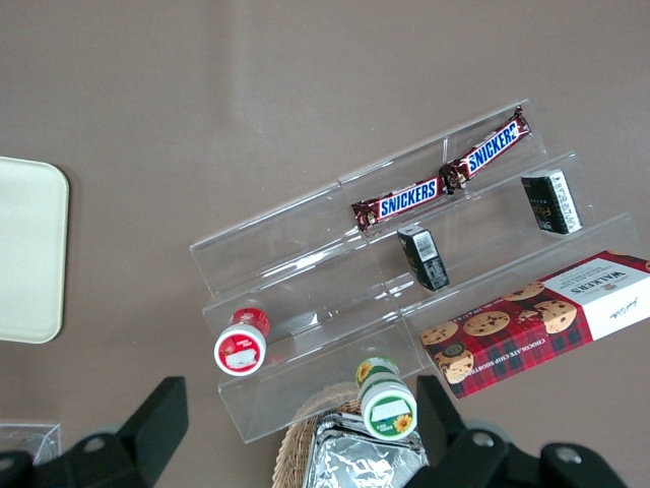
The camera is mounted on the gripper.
camera range to the surface at <208, 178> (cm):
56.1
the surface at <567, 183> camera depth (cm):
46.6
estimated depth of the surface at <412, 32> (cm):
55.2
depth to the surface at <107, 211> (cm):
56.1
range to the surface at <361, 129> (cm):
56.7
